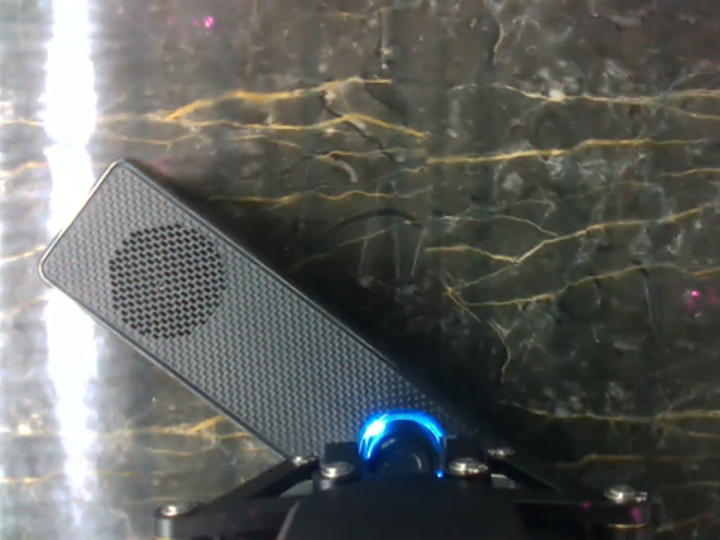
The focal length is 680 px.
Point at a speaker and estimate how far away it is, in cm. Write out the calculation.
Pixel: (158, 275)
Opposite edges: (213, 405), (299, 291)
Apparent size = sqrt((299 - 213)^2 + (405 - 291)^2) = 143 px
Real size ≈ 5.4 cm
Depth = focal length * real size / apparent size = 680 * 5.4 / 143 = 25.7 cm
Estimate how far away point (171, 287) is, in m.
0.26
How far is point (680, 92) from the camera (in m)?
0.31
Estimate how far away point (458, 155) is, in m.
0.31
